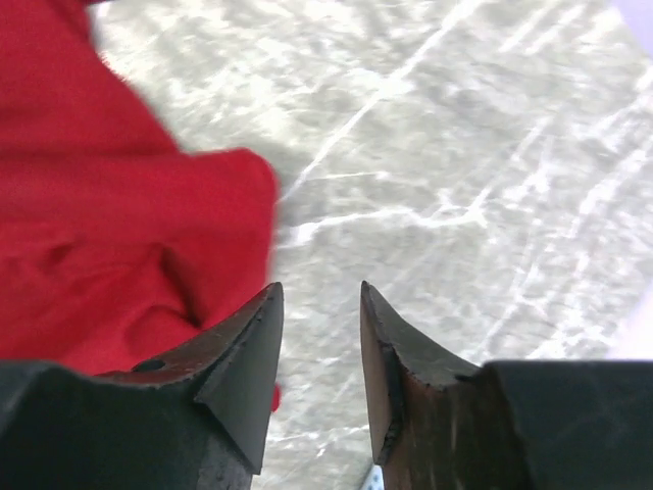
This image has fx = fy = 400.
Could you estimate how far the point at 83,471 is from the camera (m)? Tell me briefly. 0.040 m.
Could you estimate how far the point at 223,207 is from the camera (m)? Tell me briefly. 0.239 m.
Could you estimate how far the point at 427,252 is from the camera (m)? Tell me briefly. 0.311 m.
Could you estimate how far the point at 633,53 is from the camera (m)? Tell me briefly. 0.331 m.
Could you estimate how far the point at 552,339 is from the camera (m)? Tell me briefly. 0.389 m.
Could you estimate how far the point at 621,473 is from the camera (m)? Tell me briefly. 0.029 m.
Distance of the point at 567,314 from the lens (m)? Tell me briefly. About 0.387 m from the camera.
